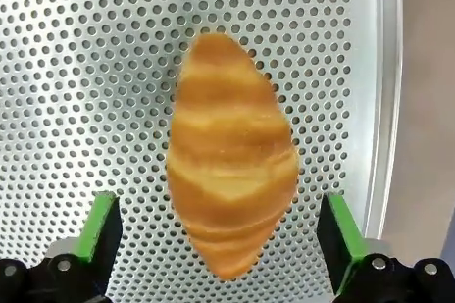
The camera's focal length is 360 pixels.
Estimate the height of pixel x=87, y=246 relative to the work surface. 10.8 cm
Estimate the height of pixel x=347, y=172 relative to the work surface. 0.0 cm
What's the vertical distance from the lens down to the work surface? 19.1 cm
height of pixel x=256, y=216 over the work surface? 4.9 cm
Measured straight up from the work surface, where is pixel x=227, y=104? 3.9 cm
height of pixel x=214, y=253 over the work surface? 3.8 cm
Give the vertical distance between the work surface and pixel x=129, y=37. 0.0 cm
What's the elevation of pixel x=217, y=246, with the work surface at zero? 4.1 cm
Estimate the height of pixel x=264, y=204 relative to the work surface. 4.9 cm
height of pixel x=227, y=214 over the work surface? 5.1 cm
